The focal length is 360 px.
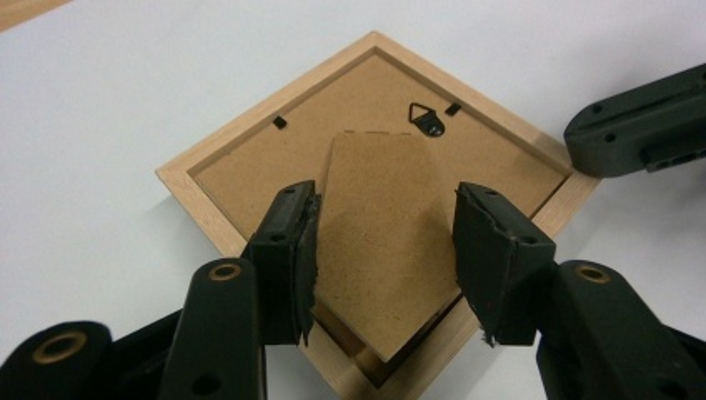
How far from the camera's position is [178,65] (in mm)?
211

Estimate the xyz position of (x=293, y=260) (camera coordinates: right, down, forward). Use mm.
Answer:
(-12, 12, 73)

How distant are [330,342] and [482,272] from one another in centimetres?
4.9

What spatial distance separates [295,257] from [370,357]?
0.047 m

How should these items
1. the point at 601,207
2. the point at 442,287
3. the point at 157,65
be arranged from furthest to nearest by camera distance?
the point at 157,65
the point at 601,207
the point at 442,287

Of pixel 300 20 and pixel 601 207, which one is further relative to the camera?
pixel 300 20

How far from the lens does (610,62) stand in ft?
0.658

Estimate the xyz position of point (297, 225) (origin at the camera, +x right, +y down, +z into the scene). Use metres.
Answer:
(-0.012, 0.006, 0.080)

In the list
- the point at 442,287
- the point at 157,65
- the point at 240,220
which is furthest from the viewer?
the point at 157,65

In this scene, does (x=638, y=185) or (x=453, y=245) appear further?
(x=638, y=185)

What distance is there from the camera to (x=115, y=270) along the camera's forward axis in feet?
0.489

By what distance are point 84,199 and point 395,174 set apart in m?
0.148

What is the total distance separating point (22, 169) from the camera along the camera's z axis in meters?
0.177

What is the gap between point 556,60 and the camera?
202 mm

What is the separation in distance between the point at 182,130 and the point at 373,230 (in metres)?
0.133

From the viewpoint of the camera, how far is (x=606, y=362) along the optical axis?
0.152ft

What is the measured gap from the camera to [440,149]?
0.461ft

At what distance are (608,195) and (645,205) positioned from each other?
0.015 meters

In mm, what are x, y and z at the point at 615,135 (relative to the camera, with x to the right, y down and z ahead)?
(81, -19, 109)

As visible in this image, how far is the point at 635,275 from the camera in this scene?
14.1cm

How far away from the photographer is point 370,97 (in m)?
0.156

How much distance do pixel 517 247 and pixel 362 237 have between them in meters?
0.044

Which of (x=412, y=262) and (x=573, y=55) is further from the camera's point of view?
(x=573, y=55)
